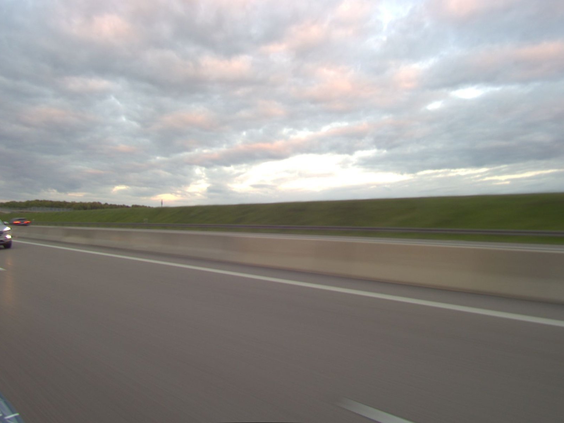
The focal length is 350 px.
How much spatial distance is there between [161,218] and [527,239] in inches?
1843

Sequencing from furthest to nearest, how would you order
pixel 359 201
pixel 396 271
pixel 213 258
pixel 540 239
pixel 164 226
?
1. pixel 164 226
2. pixel 359 201
3. pixel 540 239
4. pixel 213 258
5. pixel 396 271

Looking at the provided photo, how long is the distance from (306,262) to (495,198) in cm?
2503

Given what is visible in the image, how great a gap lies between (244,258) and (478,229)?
59.8 feet

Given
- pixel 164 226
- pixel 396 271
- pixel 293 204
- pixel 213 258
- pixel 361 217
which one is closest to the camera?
pixel 396 271

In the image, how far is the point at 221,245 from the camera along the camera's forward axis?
36.5 feet

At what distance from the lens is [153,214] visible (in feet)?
188

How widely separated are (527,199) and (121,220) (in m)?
57.9

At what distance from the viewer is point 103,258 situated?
12.1 metres

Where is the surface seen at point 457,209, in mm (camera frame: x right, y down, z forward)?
(13844, -153, 28693)

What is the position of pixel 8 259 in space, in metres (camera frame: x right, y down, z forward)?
(-9.65, 1.66, 11.90)

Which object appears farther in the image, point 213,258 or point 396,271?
point 213,258

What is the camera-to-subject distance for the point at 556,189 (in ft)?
89.9

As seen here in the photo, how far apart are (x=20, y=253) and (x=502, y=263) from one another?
55.7 ft

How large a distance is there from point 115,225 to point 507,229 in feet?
163

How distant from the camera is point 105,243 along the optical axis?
16.0m

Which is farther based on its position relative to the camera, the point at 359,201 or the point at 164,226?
the point at 164,226

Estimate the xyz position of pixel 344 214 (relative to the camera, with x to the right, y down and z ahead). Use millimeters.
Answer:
(6079, 290, 34804)

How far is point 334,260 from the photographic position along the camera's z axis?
8.56 meters

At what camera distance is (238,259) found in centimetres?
1042

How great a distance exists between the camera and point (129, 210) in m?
64.0

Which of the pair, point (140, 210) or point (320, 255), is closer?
point (320, 255)

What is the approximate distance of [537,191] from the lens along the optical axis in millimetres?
28089
